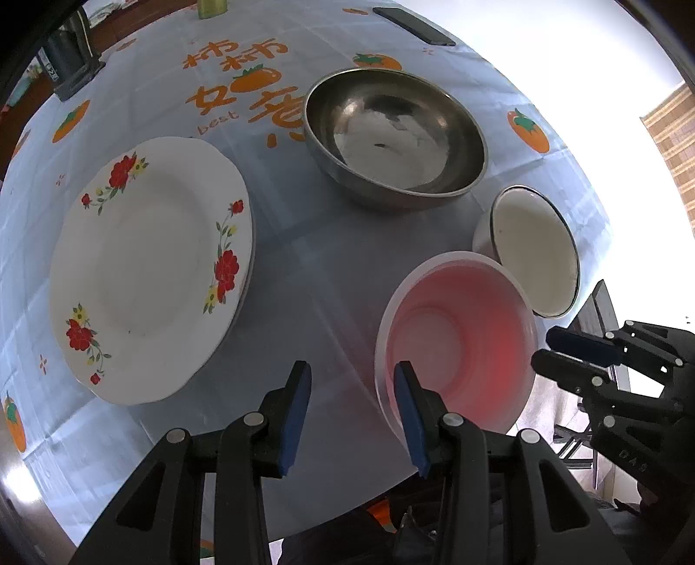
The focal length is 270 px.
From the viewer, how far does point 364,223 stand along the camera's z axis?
0.191m

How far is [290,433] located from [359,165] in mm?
167

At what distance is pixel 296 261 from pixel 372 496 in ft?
0.601

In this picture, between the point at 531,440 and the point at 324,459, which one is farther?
the point at 324,459

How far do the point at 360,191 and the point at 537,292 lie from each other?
0.179 m

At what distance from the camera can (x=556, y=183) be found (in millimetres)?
248

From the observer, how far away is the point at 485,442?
0.207 ft

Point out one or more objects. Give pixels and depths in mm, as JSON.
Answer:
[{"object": "bench", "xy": [303, 270], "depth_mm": 179}]

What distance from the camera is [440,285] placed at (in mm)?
160

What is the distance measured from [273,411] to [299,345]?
0.089 m

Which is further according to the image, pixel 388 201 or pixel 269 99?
pixel 269 99

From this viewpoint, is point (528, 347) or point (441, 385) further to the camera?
point (441, 385)

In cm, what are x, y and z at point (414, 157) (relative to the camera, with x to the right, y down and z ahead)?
(4.8, -10.5, 17.5)

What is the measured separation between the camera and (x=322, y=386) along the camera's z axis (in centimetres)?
16.9

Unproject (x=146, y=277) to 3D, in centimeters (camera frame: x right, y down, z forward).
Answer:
(-14.2, -1.5, 14.5)

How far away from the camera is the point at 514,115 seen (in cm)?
26.0

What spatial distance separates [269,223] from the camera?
0.180 meters

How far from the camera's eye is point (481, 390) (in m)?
0.163
